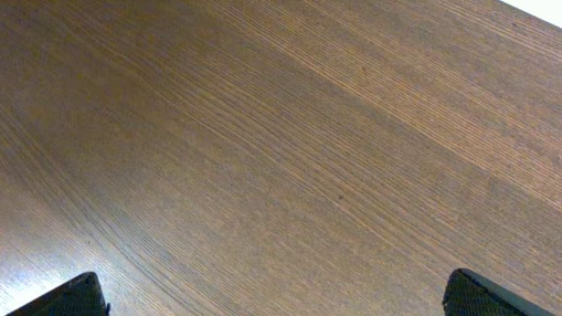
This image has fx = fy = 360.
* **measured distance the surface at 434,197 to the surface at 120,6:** 399 millimetres.
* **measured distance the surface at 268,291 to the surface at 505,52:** 319 millimetres.
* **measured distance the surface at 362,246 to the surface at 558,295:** 168 millimetres.
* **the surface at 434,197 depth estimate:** 331 millimetres.
